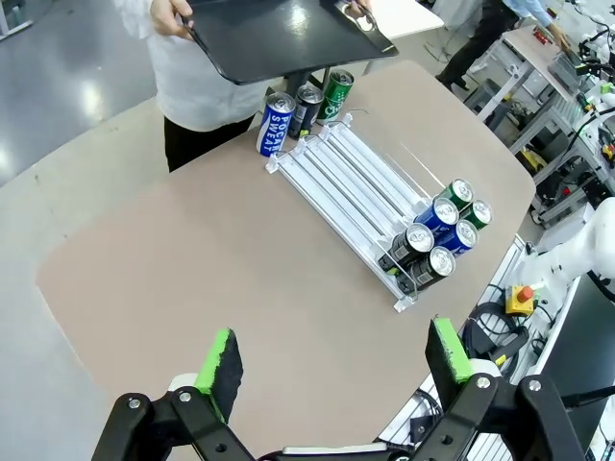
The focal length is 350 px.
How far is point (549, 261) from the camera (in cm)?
82.4
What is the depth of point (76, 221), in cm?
136.7
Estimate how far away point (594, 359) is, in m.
0.809
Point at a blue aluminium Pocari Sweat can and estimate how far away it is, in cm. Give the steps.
Position in the image: (440, 216)
Edge pixels: (429, 207), (450, 229)
Size in the image = √((450 - 429)² + (229 - 207)²) = 30 px
Actual size ≈ 5.2 cm
Depth = focal length · actual size / size in the image = 350 · 5.2 / 30 = 60.7 cm
